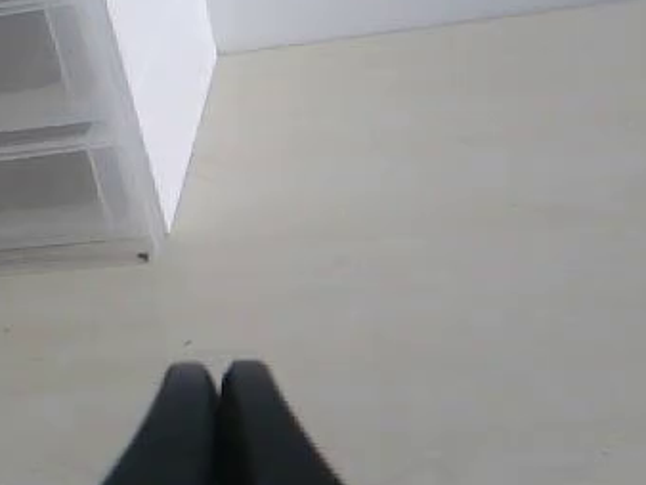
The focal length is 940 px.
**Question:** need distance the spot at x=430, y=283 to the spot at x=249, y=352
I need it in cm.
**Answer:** Best guess: 8.9 centimetres.

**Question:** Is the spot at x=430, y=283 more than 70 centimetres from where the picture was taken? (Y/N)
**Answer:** N.

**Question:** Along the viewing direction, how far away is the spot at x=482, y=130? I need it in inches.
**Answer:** About 21.4 inches.

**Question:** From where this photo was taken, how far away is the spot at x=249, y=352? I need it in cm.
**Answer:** Depth: 41.5 centimetres.

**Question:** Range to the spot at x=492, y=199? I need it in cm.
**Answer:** 48.5 centimetres, roughly.

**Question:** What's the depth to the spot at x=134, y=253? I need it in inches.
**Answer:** Roughly 19.2 inches from the viewpoint.

